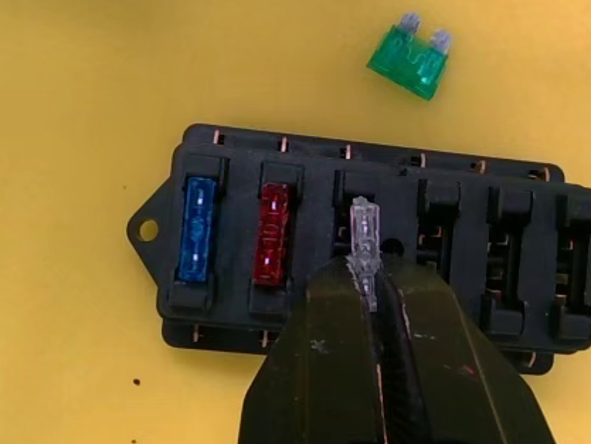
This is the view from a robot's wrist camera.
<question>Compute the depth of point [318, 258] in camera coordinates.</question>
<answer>11.0 centimetres or so.</answer>
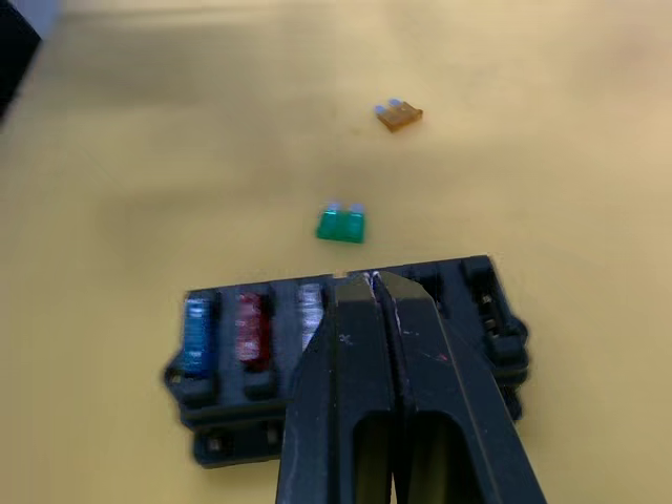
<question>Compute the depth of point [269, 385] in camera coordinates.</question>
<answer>10.0 centimetres or so.</answer>
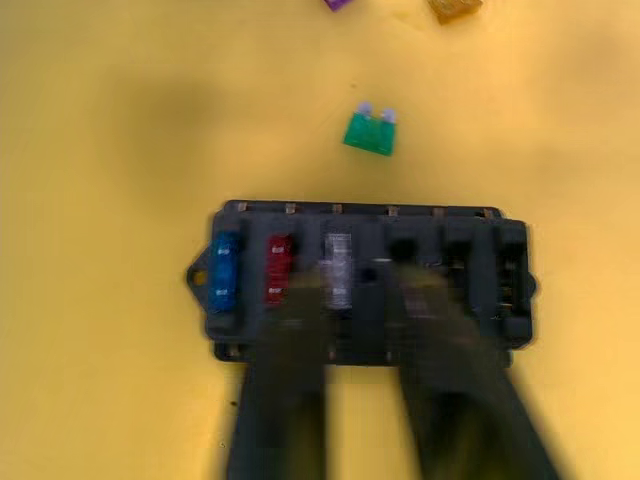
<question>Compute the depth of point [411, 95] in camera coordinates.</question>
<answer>15.0 centimetres or so.</answer>
